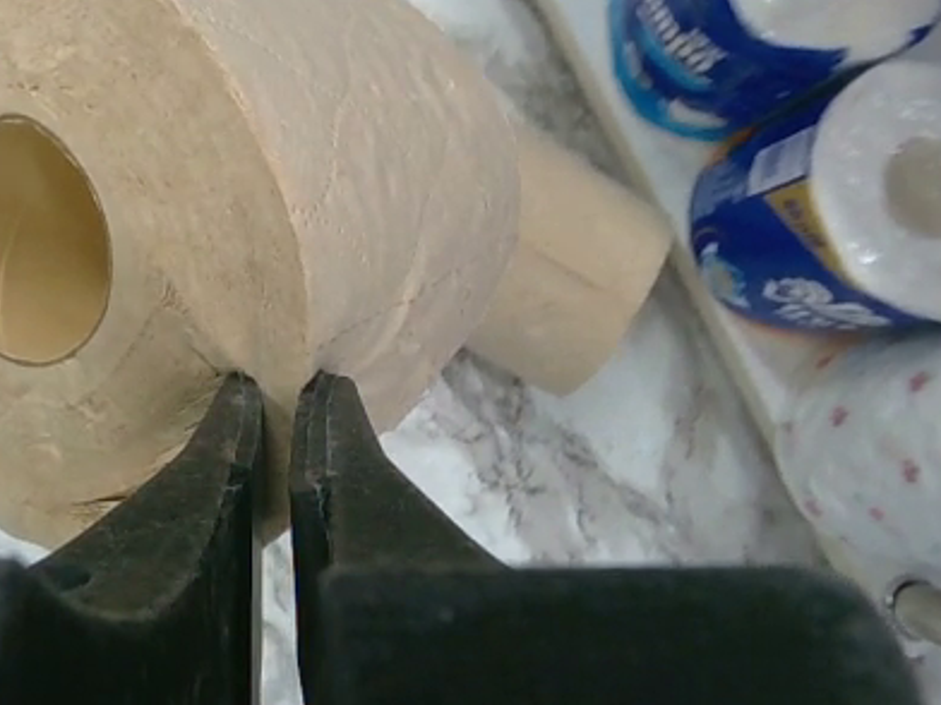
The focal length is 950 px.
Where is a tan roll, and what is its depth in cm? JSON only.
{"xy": [594, 245], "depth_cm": 41.3}
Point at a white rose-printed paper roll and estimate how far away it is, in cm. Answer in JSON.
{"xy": [934, 452], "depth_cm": 34.7}
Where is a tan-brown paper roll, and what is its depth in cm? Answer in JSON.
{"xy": [123, 161], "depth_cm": 13.9}
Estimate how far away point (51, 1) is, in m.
0.137
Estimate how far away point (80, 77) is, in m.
0.138
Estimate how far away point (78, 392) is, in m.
0.152
